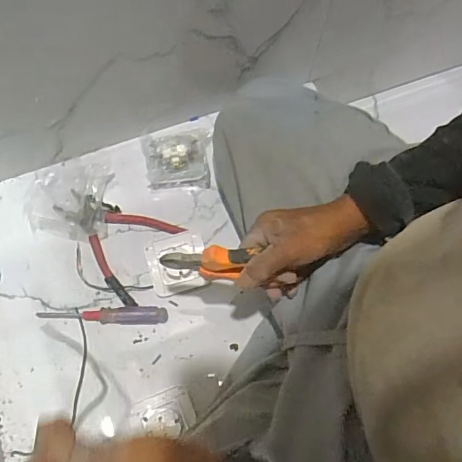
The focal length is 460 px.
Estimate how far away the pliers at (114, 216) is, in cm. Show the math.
Edge pixels: (53, 206), (186, 230)
Physical size across the view ≈ 18.7 cm
Apparent size = √((186 - 53)² + (230 - 206)²) = 135 px
Depth = focal length · physical size / apparent size = 460 · 18.7 / 135 = 63.7 cm
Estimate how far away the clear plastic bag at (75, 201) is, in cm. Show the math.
Edge pixels: (25, 201), (103, 201)
Physical size across the view ≈ 11.1 cm
Apparent size = 103 - 25 = 78 px
Depth = focal length · physical size / apparent size = 460 · 11.1 / 78 = 65.5 cm
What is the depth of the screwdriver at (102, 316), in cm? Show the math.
Edge pixels: (35, 314), (168, 314)
Physical size across the view ≈ 17.4 cm
Apparent size = 168 - 35 = 133 px
Depth = focal length · physical size / apparent size = 460 · 17.4 / 133 = 60.2 cm
